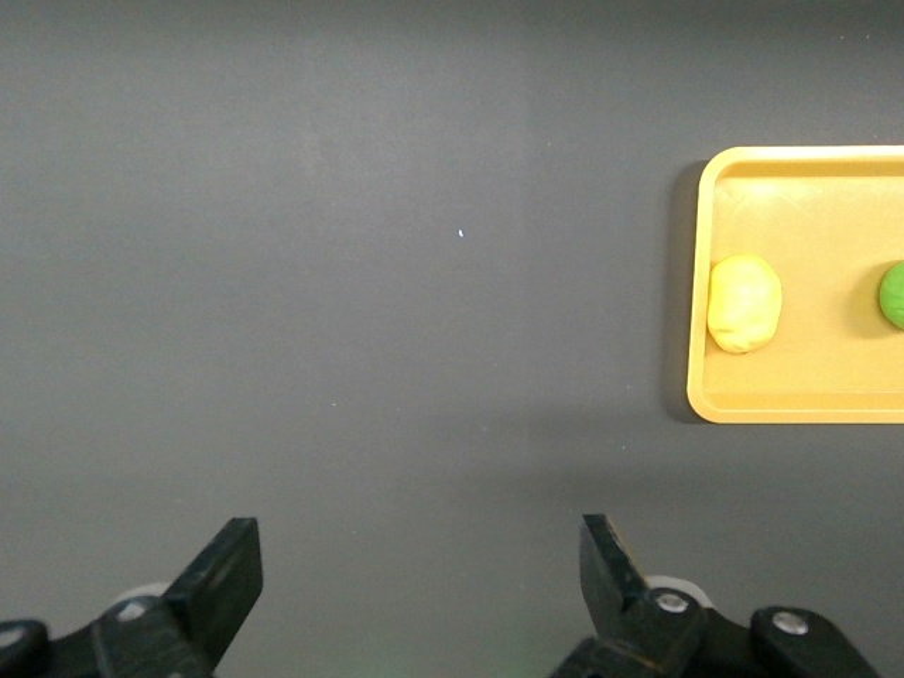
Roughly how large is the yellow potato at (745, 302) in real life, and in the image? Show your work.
Real size ≈ 9.4 cm
Opposite edges: (745, 254), (745, 352)
Size in the image = 352 − 254 = 98 px
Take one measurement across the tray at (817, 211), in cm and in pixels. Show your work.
Real size ≈ 26.1 cm
Opposite edges: (795, 147), (795, 421)
Size in the image = 421 − 147 = 274 px
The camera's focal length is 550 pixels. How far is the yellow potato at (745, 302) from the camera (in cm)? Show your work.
Distance from the camera = focal length × real size / size in the image = 550 × 9.4 / 98 = 52.8 cm
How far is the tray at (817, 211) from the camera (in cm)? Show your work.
Distance from the camera = focal length × real size / size in the image = 550 × 26.1 / 274 = 52.4 cm
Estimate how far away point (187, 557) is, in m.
0.603
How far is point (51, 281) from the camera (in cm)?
56.1
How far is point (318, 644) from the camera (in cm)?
61.5
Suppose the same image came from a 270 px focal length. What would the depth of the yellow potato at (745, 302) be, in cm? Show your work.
Distance from the camera = focal length × real size / size in the image = 270 × 9.4 / 98 = 25.9 cm
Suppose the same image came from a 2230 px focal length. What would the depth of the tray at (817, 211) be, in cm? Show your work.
Distance from the camera = focal length × real size / size in the image = 2230 × 26.1 / 274 = 212.4 cm
